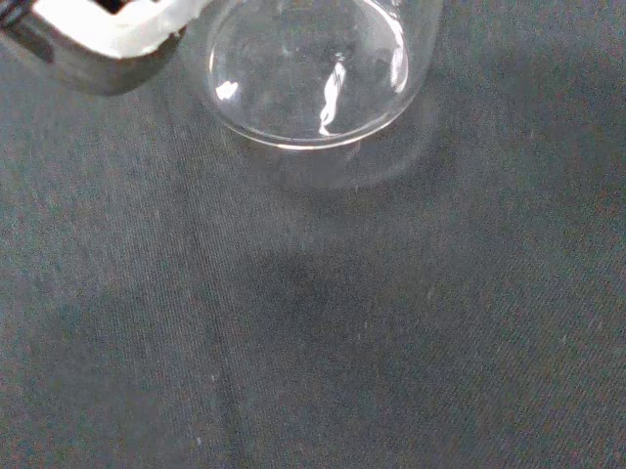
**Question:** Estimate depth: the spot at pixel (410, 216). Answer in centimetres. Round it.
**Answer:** 19 cm

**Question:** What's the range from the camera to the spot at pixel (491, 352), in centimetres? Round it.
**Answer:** 17 cm

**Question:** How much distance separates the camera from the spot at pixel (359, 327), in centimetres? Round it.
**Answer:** 17 cm

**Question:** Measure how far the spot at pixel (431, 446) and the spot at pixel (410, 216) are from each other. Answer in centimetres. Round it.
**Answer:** 7 cm

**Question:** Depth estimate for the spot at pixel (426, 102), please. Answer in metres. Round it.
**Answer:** 0.21 m

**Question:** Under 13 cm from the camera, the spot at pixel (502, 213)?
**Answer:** No

